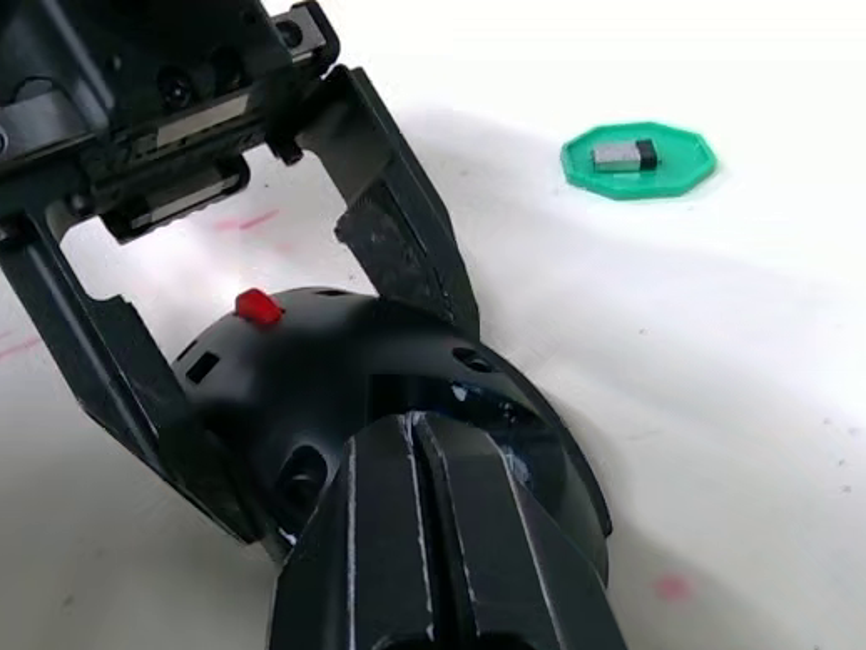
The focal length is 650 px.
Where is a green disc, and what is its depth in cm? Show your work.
Pixel: (686, 157)
Endpoints: (564, 165), (714, 155)
Size in pixels = √((714 - 564)² + (165 - 155)²) = 150 px
Physical size ≈ 4.6 cm
Depth = focal length × physical size / size in pixels = 650 × 4.6 / 150 = 19.9 cm
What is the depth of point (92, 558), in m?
0.139
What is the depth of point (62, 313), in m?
0.114
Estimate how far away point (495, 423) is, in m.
0.118
